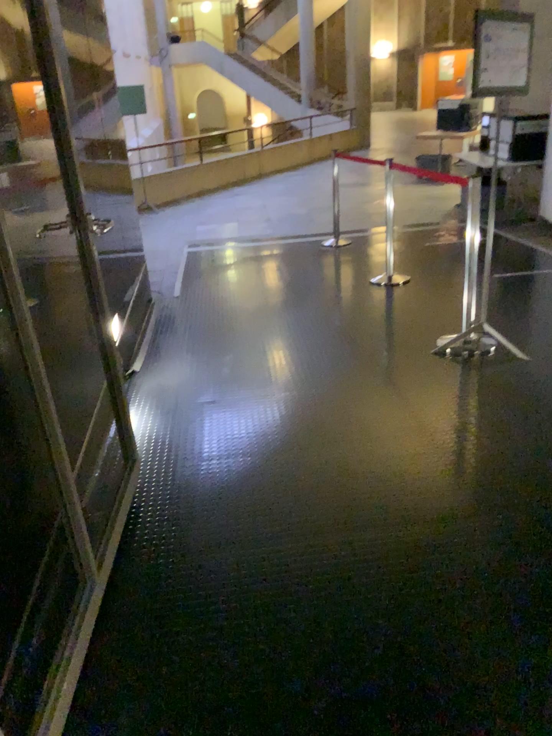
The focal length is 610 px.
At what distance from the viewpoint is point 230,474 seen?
2.58 meters

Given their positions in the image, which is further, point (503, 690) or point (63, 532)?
point (63, 532)

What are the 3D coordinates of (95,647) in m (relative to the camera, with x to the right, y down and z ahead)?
(-0.52, 0.83, 1.76)

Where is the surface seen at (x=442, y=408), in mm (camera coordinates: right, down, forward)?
(824, 237, 2982)

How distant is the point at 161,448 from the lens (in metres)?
2.81

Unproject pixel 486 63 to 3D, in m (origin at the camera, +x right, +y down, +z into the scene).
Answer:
(1.06, -1.49, 3.05)

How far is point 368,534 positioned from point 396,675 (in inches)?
23.1

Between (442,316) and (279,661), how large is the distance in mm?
2882

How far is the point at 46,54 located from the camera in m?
1.81

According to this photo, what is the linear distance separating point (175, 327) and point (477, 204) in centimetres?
212

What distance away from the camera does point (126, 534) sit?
7.36 ft

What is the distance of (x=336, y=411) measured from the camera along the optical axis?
3041 millimetres

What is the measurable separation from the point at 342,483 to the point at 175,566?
29.9 inches

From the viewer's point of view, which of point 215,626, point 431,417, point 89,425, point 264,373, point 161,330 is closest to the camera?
point 215,626

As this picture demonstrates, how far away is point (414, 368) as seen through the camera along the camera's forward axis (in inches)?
136

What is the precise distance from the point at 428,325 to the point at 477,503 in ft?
6.18

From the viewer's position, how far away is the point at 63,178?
1.97 metres

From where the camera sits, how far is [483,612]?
70.5 inches

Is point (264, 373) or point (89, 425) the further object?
point (264, 373)

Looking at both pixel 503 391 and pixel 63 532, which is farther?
pixel 503 391

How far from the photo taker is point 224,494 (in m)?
2.45

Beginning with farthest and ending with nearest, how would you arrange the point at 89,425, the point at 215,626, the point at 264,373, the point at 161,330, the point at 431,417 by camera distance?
the point at 161,330 → the point at 264,373 → the point at 431,417 → the point at 89,425 → the point at 215,626

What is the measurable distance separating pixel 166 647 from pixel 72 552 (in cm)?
39
